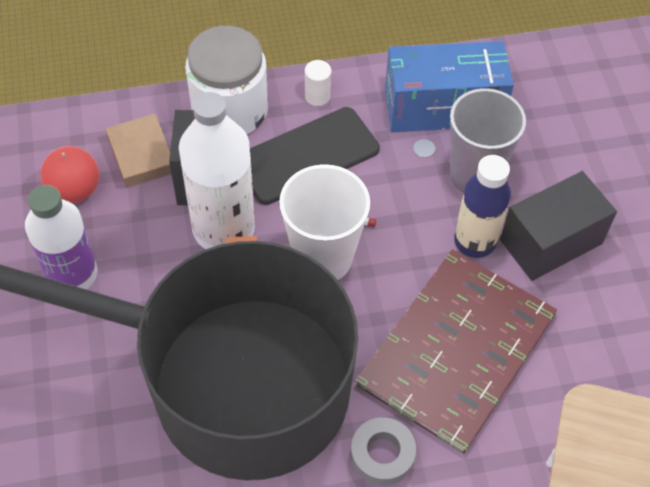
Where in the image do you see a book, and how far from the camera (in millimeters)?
(457, 350), 1088 millimeters

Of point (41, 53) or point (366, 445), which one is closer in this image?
point (366, 445)

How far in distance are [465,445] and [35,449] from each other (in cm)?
41.3

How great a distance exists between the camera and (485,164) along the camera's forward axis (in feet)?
3.47

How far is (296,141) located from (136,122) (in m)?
0.18

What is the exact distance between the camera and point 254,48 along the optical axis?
1175mm

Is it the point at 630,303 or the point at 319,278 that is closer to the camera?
the point at 319,278

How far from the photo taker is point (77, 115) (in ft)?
4.10

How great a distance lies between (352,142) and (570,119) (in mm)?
259

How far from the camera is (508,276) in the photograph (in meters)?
1.15

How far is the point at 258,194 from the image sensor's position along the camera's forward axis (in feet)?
3.89

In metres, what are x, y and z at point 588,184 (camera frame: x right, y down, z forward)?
(0.276, -0.062, 1.130)

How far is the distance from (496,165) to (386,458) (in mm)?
305

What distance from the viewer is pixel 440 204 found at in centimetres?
119.4

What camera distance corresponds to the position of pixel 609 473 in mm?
873

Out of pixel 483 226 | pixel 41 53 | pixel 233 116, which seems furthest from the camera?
pixel 41 53

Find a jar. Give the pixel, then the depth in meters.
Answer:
[230,73], 1.156 meters

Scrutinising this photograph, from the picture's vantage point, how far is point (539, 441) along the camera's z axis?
105.1 cm

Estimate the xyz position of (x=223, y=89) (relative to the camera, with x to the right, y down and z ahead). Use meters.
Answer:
(-0.110, -0.166, 1.164)
